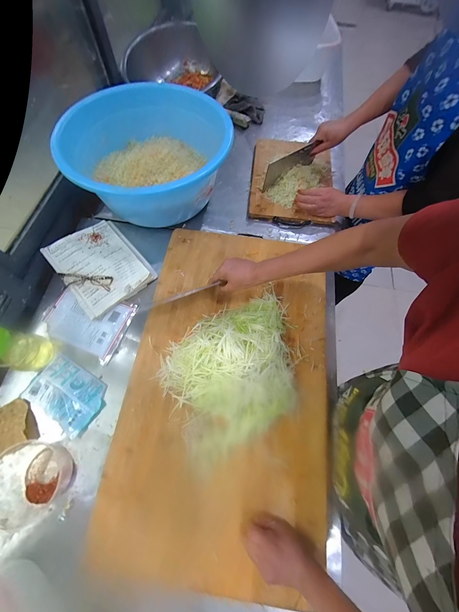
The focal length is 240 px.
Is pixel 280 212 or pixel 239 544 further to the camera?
pixel 280 212

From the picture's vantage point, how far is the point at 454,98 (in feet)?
1.50

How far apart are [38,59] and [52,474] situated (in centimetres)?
125.0

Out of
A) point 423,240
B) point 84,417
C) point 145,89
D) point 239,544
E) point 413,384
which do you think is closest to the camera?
point 413,384

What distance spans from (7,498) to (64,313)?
0.40 meters

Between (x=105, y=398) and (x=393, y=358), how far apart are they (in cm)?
151.2

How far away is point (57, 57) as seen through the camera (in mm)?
779

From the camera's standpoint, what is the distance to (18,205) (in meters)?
1.75

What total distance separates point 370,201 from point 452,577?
29.16 inches

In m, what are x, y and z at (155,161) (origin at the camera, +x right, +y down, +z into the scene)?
(-0.207, -0.405, 0.665)

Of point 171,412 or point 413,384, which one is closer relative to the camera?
point 413,384

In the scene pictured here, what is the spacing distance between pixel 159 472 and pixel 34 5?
1.29m

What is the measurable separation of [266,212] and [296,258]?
1.186ft

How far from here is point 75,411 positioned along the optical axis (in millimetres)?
544

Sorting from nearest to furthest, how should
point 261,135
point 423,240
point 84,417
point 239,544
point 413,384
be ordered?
point 413,384
point 423,240
point 239,544
point 84,417
point 261,135

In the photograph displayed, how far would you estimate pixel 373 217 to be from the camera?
66.5 centimetres

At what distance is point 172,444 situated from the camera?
518 mm

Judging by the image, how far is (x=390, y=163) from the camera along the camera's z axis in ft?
2.04

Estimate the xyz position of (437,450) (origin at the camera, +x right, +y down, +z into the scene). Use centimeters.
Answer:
(16.9, 11.7, 19.2)

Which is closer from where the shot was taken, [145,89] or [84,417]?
[84,417]

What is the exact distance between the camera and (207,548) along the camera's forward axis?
1.489ft

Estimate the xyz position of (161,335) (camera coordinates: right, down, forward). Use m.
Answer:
(-0.172, 0.075, 0.596)

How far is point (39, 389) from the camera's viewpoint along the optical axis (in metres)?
0.56
